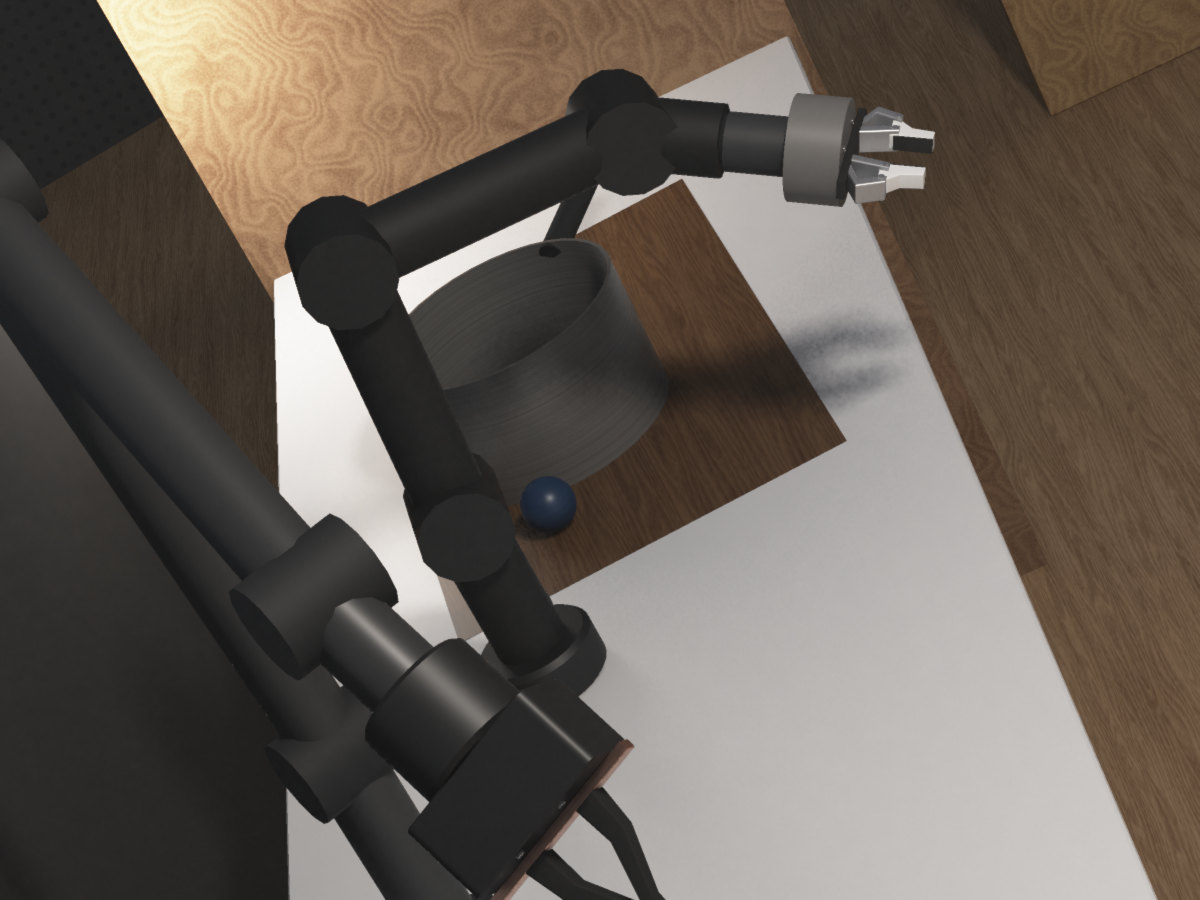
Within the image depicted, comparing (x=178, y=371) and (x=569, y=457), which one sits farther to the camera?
(x=178, y=371)

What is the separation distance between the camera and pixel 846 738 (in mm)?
2071

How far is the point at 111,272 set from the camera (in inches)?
201.93

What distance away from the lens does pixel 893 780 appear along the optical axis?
201.3cm

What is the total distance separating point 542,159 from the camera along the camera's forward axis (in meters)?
2.162

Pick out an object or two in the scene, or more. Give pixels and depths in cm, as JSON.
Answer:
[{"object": "pot", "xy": [559, 384], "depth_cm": 246.4}]

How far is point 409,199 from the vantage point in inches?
83.81

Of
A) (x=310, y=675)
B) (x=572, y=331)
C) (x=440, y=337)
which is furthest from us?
(x=440, y=337)

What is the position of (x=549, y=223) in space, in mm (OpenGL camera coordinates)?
(-45, 203, -2918)

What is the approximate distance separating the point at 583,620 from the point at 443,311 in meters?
0.442

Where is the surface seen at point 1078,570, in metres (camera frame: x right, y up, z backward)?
(0.483, -0.122, -3.288)

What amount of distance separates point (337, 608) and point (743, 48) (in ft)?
4.847

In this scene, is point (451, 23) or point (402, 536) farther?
point (451, 23)

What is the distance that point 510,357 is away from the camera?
2.657 metres

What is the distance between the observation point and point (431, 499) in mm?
2182

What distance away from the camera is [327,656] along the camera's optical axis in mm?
1651

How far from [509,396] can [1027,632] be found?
0.534 metres

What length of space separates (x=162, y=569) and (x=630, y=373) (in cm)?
64.7
